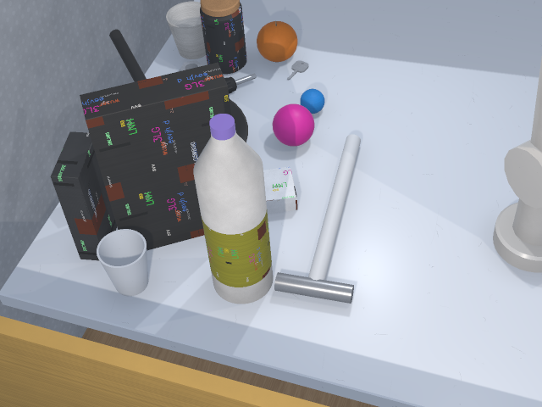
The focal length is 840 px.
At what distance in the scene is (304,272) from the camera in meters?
1.231

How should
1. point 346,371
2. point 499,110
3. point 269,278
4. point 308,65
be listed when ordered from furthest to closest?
point 308,65, point 499,110, point 269,278, point 346,371

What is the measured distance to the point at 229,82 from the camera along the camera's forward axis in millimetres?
1490

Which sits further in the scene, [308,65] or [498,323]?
[308,65]

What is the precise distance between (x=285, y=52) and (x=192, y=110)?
0.462 m

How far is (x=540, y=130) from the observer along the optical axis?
1060 millimetres

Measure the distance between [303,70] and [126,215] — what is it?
49.6 cm

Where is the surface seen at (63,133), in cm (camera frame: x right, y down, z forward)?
(-48.5, -16.3, 196.0)

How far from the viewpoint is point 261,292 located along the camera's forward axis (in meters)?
1.196

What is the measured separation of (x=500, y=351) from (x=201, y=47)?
788 mm

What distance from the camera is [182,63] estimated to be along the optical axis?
157.6 cm

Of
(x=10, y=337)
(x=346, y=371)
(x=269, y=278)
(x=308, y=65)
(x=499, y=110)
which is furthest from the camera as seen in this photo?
(x=308, y=65)

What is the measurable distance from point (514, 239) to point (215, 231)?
0.438 meters

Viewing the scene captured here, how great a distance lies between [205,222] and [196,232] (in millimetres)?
186

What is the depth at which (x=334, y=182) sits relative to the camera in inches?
51.97

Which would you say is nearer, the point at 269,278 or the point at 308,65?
the point at 269,278

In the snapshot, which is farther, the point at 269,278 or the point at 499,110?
the point at 499,110

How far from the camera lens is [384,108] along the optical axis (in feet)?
4.787

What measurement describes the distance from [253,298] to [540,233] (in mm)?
413

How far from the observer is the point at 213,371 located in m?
2.182

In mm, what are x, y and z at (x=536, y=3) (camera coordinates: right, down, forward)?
(518, -389, 1637)

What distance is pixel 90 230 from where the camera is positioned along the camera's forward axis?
3.982 feet

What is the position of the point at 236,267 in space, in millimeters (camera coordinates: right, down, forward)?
(-46, 87, 1136)
